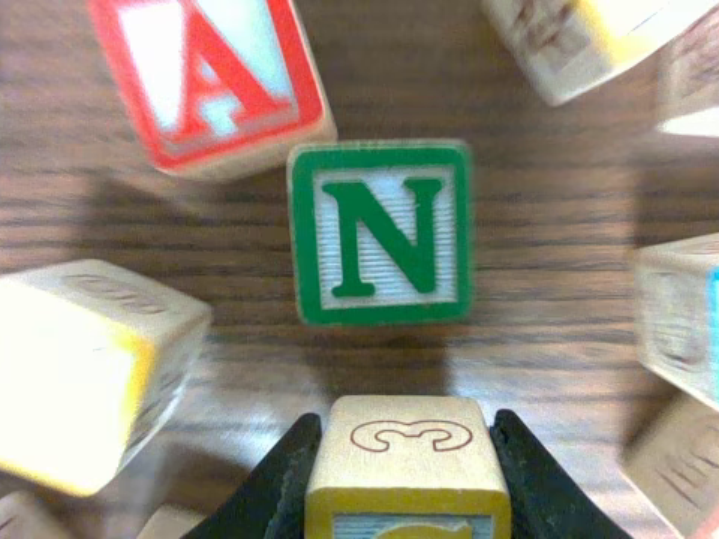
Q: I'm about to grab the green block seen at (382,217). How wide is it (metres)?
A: I'd say 0.029 metres.
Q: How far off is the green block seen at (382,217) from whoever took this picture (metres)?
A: I'd estimate 0.079 metres.
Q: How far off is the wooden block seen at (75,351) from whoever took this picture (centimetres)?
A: The camera is 8.0 centimetres from the wooden block seen at (75,351).
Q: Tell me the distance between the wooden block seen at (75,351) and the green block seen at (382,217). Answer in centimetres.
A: Roughly 5.5 centimetres in a straight line.
